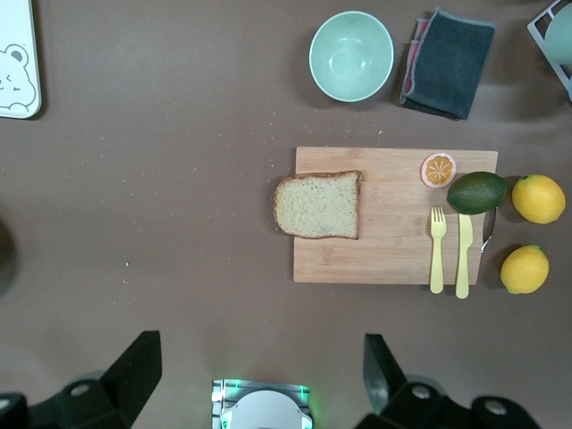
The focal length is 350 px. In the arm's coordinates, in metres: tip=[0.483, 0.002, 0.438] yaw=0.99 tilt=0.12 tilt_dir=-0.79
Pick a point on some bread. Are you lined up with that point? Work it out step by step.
Bread: at (316, 205)
Going straight down, the gripper lands at: (284, 195)
Error right in the image: about 0.051 m
Error up in the image: about -0.016 m
Image right, in the arm's axes = (cos(yaw), sin(yaw)) = (cos(0.99), sin(0.99)) = (0.549, 0.836)
Image up, in the arm's axes = (-sin(yaw), cos(yaw)) = (-0.836, 0.549)
Move = error right * image right + error up * image up = 0.051 * (0.549, 0.836) + (-0.016) * (-0.836, 0.549) = (0.041, 0.034) m
New position = tip + move = (0.483, 0.002) + (0.041, 0.034) = (0.524, 0.036) m
Distance to move = sqrt(0.041^2 + 0.034^2) = 0.053 m
Lined up (within 0.02 m)? 0.053 >= 0.02, so no
